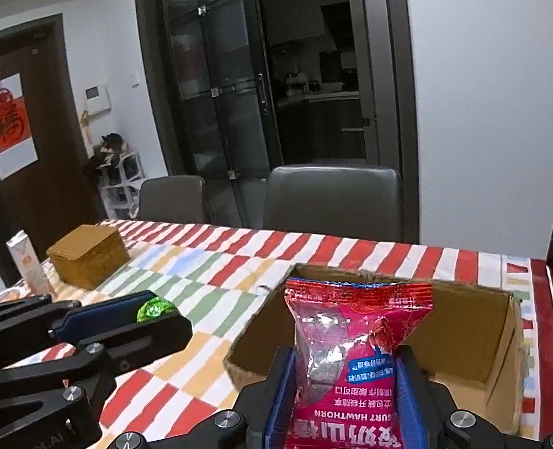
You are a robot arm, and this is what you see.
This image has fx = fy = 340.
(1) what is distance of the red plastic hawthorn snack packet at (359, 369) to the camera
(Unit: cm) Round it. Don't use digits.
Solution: nine centimetres
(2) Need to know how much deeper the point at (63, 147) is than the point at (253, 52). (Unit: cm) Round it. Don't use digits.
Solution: forty-four centimetres
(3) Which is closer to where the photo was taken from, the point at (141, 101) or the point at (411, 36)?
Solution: the point at (411, 36)
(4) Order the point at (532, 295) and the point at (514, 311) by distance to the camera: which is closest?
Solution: the point at (514, 311)
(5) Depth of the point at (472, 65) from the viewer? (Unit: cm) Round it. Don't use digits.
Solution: ninety-eight centimetres
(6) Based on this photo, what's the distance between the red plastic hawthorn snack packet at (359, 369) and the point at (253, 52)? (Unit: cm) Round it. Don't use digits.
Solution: one hundred seventy-two centimetres
